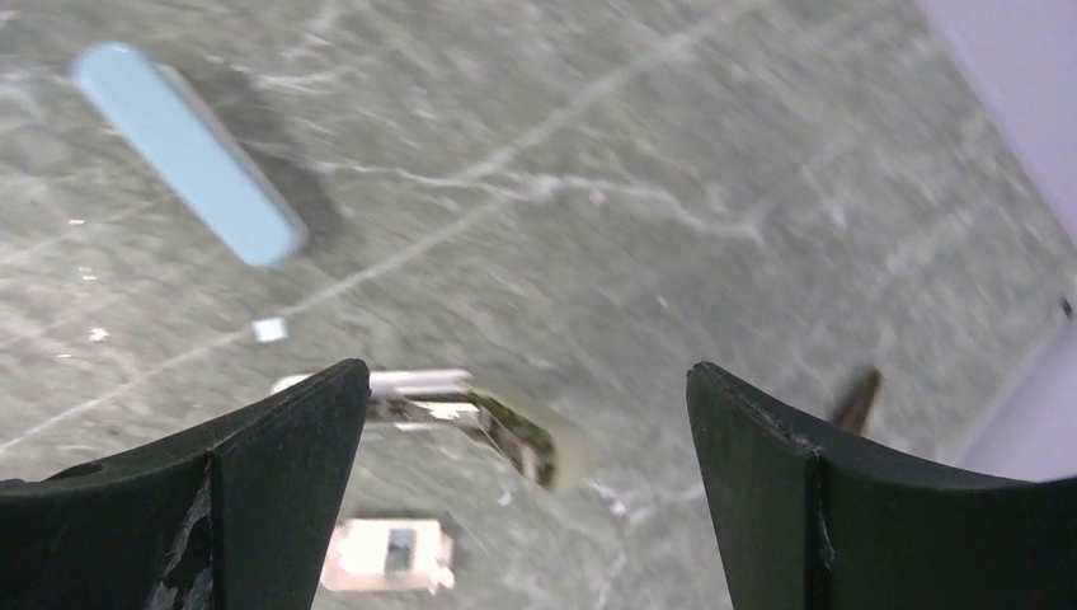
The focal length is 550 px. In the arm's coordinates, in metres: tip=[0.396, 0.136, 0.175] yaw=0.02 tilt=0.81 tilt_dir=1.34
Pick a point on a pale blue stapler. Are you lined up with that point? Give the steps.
Pale blue stapler: at (136, 89)
Going straight down, the gripper lands at: (465, 310)
Gap right in the image: about -0.135 m
Gap up in the image: about 0.098 m
Image right, in the arm's axes = (cos(yaw), sin(yaw)) = (cos(0.02), sin(0.02)) = (1.000, 0.020)
Image up, in the arm's axes = (-sin(yaw), cos(yaw)) = (-0.020, 1.000)
Move = gap right * image right + gap up * image up = -0.135 * (1.000, 0.020) + 0.098 * (-0.020, 1.000) = (-0.137, 0.095) m
New position = tip + move = (0.396, 0.136) + (-0.137, 0.095) = (0.259, 0.231) m
Length of the move = sqrt((-0.137)^2 + 0.095^2) = 0.167 m
Lined up (within 0.02 m)? 0.167 >= 0.02, so no
